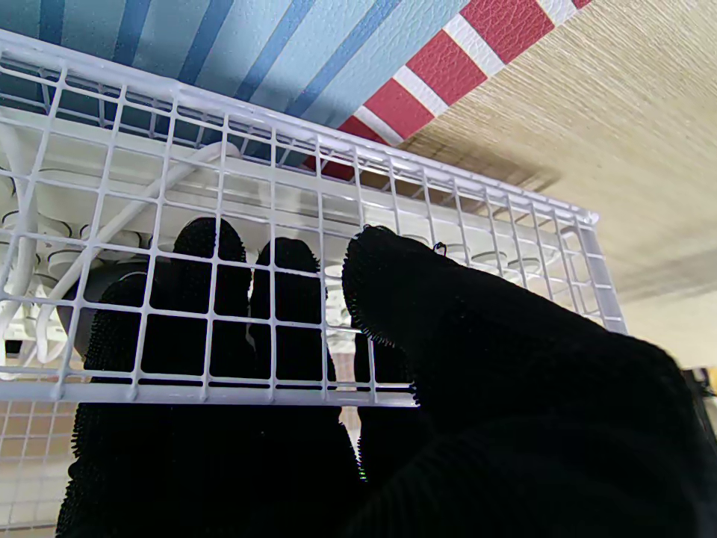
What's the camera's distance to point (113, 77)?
10.4 cm

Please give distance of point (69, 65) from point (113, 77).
1.0 cm

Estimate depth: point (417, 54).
12.2 cm

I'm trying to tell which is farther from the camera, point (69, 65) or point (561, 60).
point (561, 60)

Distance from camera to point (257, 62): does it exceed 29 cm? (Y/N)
N

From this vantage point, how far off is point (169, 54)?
11.4 cm

